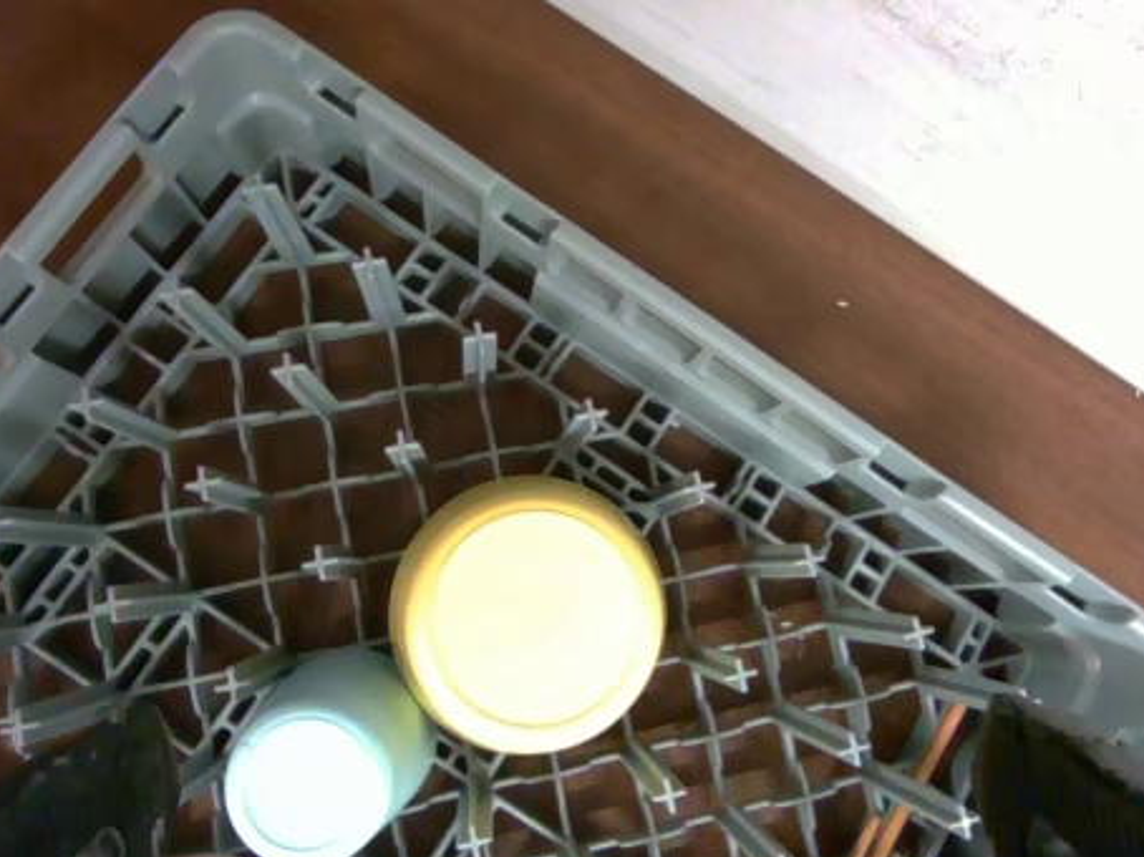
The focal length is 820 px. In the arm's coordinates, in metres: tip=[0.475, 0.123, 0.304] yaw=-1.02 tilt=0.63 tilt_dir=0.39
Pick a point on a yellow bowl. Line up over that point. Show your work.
Yellow bowl: at (525, 601)
Where the gripper would land: (506, 639)
Gap right in the image ≈ 0.008 m
Gap up in the image ≈ 0.014 m
Image right, in the arm's axes = (cos(yaw), sin(yaw)) = (cos(-1.02), sin(-1.02)) = (0.523, -0.852)
Image up, in the arm's axes = (-sin(yaw), cos(yaw)) = (0.852, 0.523)
Move = gap right * image right + gap up * image up = 0.008 * (0.523, -0.852) + 0.014 * (0.852, 0.523) = (0.016, 0.001) m
New position = tip + move = (0.475, 0.123) + (0.016, 0.001) = (0.491, 0.124) m
Length of the move = sqrt(0.016^2 + 0.001^2) = 0.016 m
Lined up already (within 0.02 m)? 0.016 < 0.02, so yes
